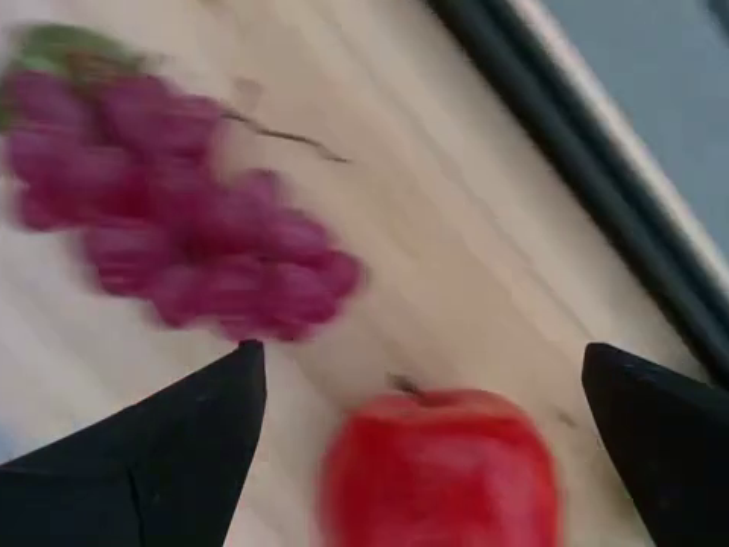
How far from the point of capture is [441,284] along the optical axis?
0.663 ft

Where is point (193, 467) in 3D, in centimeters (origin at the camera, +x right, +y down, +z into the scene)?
(-2.5, 2.9, 7.3)

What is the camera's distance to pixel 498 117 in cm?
20.6

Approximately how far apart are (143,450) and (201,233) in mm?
81

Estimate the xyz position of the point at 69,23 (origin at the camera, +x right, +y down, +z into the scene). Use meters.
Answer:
(-0.106, -0.090, 0.181)

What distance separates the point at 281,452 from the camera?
0.192m

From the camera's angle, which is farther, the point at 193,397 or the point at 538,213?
the point at 538,213

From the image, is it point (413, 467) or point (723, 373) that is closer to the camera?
point (413, 467)

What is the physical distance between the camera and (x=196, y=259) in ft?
0.440

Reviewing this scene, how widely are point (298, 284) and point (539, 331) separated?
0.389 feet

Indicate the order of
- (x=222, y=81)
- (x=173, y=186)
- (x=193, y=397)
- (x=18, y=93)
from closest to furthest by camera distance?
(x=193, y=397), (x=173, y=186), (x=18, y=93), (x=222, y=81)

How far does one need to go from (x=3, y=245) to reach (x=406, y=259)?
0.146 metres

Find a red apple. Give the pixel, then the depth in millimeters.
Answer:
(439,467), 140 millimeters

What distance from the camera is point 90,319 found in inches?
7.19

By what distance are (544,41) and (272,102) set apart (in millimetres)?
111

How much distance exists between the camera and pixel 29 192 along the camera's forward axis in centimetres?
15.0

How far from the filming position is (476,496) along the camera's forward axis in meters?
0.134

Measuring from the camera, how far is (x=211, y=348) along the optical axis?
0.618 feet
